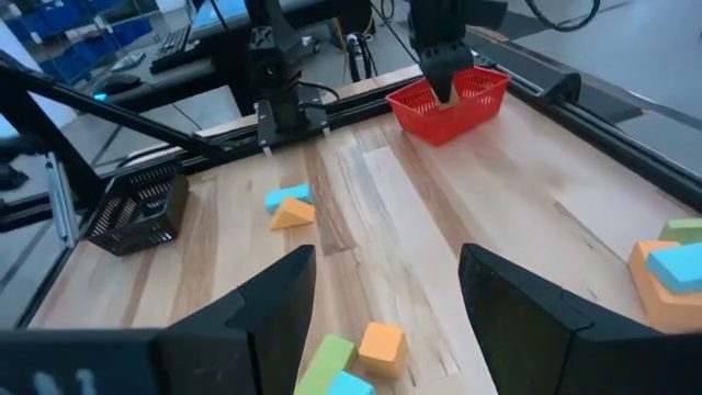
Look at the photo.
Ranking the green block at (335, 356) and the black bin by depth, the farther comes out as the black bin.
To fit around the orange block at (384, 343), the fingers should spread 3.7 cm.
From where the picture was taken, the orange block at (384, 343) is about 27.6 cm away.
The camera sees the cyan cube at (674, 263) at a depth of 25.7 cm.
